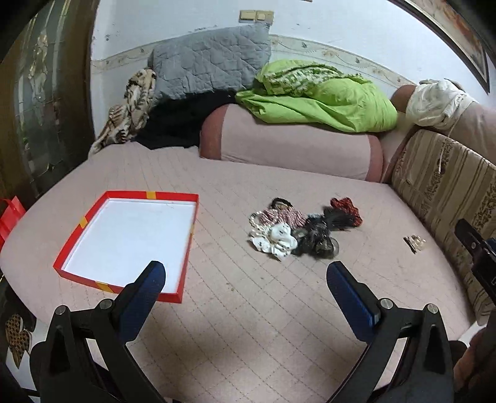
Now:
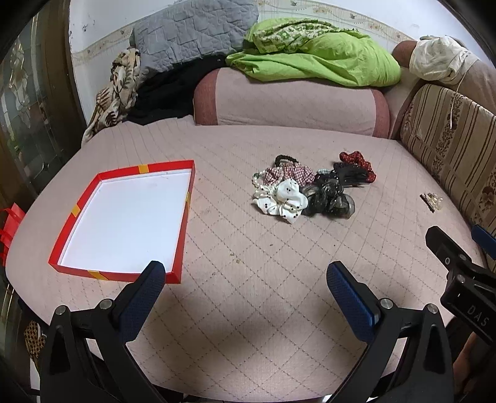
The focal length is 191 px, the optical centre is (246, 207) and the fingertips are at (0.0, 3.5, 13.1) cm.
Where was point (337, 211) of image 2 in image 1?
[322, 253]
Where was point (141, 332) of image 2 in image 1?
[140, 336]
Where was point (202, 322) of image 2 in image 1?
[198, 338]
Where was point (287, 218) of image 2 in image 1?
[278, 256]
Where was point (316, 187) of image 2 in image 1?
[306, 230]
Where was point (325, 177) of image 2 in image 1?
[315, 221]
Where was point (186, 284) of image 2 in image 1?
[187, 304]
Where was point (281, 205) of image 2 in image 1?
[273, 245]
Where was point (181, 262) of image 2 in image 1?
[183, 285]
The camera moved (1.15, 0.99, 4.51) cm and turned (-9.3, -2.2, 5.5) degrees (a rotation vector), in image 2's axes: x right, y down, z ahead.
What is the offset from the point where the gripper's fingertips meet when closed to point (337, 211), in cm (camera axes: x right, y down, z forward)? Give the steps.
Match in image 1: (322, 253)
Lens distortion: small
With the camera's turn undone = (322, 253) rotated by (9.3, 2.2, -5.5) degrees = (331, 214)
Shift in x = 331 − 337 = -6 px, too small to triangulate
Depth ≈ 29.5 cm
Right of the camera ≈ 15.2 cm
Down from the camera ≈ 0.7 cm
Offset = (right, down, depth) − fingertips = (15.2, 0.7, 29.5) − (0.0, 3.5, 13.1) = (15.2, -2.8, 16.4) cm
Would the fingertips close on that exact spot? no
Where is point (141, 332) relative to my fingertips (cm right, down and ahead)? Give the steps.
Match in image 1: (140, 336)
Lens distortion: too large to triangulate
Depth ≈ 17.1 cm
Right of the camera ≈ -13.0 cm
Down from the camera ≈ 15.4 cm
Offset = (right, down, depth) − fingertips = (-13.0, 15.4, 17.1) − (0.0, 3.5, 13.1) = (-13.0, 11.9, 4.0) cm
Would the fingertips close on that exact spot? no
